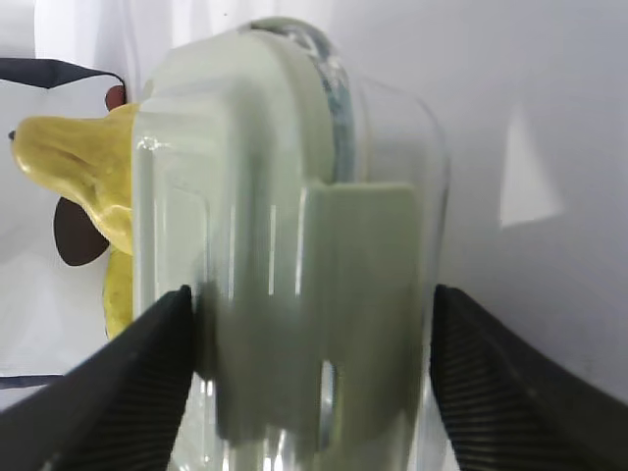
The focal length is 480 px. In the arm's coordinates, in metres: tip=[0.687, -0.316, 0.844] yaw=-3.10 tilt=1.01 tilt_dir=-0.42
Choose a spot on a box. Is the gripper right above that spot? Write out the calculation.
Box: at (293, 264)
Spot straight below the gripper: (311, 318)
Error right in the image ≈ 0.027 m (measured in the arm's xy plane; from this camera angle, the point appears left of the landing spot)
Error up in the image ≈ 0.019 m
Image right, in the arm's axes = (cos(yaw), sin(yaw)) = (cos(-3.10), sin(-3.10)) = (-0.999, -0.042)
Image up, in the arm's axes = (-sin(yaw), cos(yaw)) = (0.042, -0.999)
Move = error right × image right + error up × image up = 0.027 × (-0.999, -0.042) + 0.019 × (0.042, -0.999) = (-0.026, -0.020) m
Target = tip + move = (0.687, -0.316) + (-0.026, -0.020) = (0.661, -0.336) m
Length of the move = √((-0.026)² + (-0.020)²) = 0.033 m
Lined up (within 0.02 m)? 0.033 ≥ 0.02, so no
